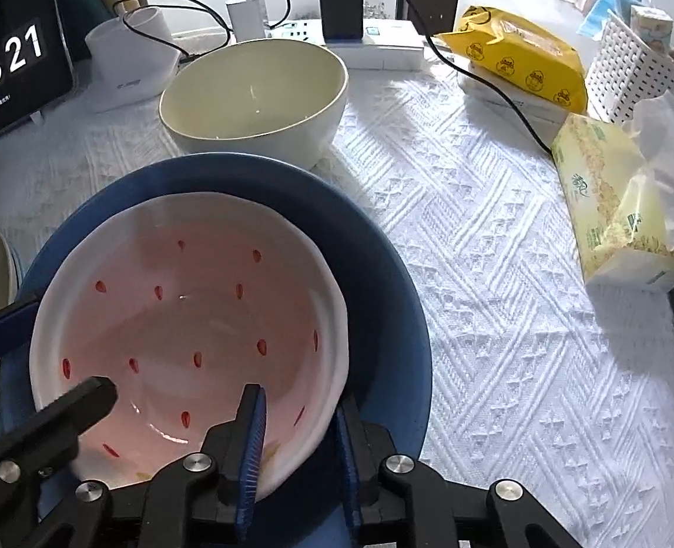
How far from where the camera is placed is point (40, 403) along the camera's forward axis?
9.3 cm

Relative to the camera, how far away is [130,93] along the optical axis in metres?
0.289

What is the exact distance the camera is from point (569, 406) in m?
0.171

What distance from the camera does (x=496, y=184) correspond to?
24.2 centimetres

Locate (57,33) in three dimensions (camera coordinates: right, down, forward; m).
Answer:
(-0.300, -0.284, 0.246)

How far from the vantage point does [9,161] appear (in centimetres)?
26.6

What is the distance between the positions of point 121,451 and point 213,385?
51 millimetres

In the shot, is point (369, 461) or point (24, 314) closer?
point (369, 461)

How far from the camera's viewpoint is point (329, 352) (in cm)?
11.1

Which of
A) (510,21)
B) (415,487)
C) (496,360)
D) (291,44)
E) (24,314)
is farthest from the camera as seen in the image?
(510,21)

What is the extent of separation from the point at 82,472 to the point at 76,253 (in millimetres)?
86

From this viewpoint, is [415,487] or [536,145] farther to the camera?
[536,145]

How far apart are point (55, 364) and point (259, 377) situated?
8.7 cm

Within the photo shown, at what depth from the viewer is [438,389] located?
179 millimetres

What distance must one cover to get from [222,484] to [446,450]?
0.134 metres

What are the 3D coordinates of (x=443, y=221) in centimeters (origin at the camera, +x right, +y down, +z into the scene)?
(6.9, -3.4, 22.6)

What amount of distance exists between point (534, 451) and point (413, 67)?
32.6 centimetres

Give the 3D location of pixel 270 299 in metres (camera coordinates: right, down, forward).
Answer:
(-0.027, 0.010, 0.142)

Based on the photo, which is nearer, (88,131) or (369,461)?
(369,461)

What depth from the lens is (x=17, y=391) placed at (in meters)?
0.097

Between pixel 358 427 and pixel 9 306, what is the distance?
0.137 m

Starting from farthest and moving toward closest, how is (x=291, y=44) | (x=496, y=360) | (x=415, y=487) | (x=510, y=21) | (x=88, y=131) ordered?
(x=88, y=131), (x=510, y=21), (x=291, y=44), (x=496, y=360), (x=415, y=487)

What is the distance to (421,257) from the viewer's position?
0.214 metres
